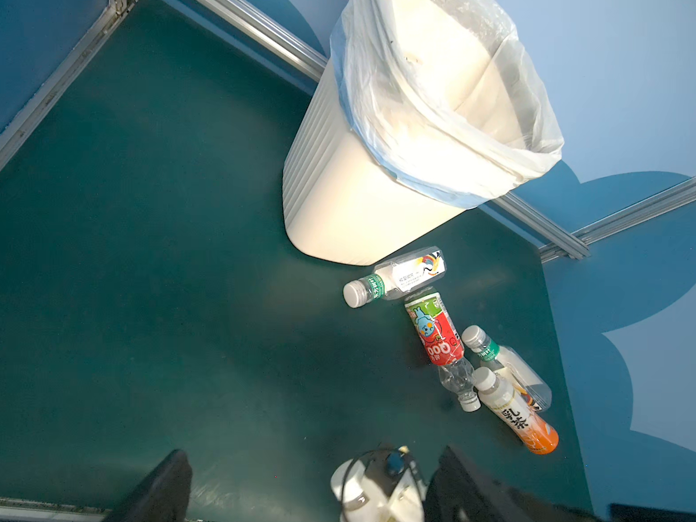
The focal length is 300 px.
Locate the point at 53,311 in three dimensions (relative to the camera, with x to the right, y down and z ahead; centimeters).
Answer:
(-31.3, 4.9, 28.3)

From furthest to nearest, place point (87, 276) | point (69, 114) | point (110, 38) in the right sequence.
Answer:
point (110, 38) > point (69, 114) > point (87, 276)

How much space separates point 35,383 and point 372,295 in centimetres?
42.3

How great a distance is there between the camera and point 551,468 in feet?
2.078

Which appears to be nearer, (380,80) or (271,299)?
(380,80)

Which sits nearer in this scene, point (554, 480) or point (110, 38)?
point (110, 38)

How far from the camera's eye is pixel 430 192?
14.42 inches

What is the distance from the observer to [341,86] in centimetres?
31.9

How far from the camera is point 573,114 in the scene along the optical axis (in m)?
0.673

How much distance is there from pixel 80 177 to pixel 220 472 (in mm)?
372

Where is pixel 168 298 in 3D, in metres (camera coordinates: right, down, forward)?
(-0.224, 0.044, 0.348)

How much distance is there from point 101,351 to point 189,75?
41.8 centimetres

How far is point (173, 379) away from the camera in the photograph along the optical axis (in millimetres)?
323

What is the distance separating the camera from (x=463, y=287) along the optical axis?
0.680m

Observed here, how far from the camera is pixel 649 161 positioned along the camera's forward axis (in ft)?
2.444

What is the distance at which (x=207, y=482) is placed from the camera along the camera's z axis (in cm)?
30.8

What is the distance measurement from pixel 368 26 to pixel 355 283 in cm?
30.5

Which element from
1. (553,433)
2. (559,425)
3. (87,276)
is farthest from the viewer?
(559,425)

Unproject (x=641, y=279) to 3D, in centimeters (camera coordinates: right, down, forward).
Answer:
(67.2, 4.2, 77.1)

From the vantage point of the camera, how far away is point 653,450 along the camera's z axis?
2.099 feet

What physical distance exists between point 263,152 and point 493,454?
647mm

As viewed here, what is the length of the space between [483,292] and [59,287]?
751 mm

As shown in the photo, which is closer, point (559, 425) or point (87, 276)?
point (87, 276)
